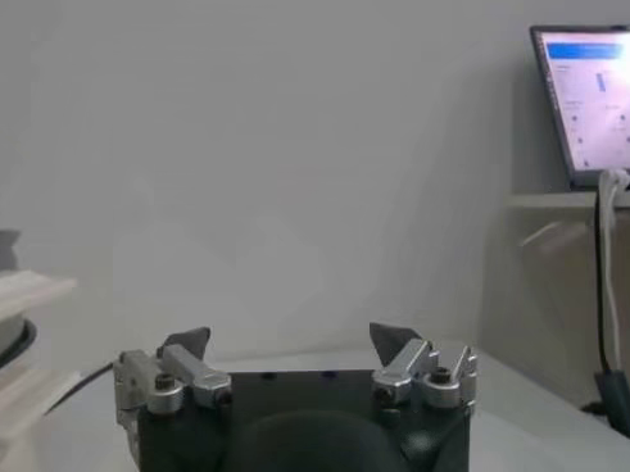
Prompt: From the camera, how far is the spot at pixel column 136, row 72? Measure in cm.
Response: I'd estimate 57.2cm.

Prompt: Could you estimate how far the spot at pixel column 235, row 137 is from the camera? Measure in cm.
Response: Estimated at 62.3cm.

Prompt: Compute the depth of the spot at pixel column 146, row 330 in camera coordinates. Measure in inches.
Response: The spot at pixel column 146, row 330 sits about 24.0in away.

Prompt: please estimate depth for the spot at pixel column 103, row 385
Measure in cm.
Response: Approximately 53.3cm.

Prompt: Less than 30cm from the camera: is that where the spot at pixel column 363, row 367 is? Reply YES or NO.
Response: NO.

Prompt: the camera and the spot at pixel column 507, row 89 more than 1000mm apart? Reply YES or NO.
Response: NO.

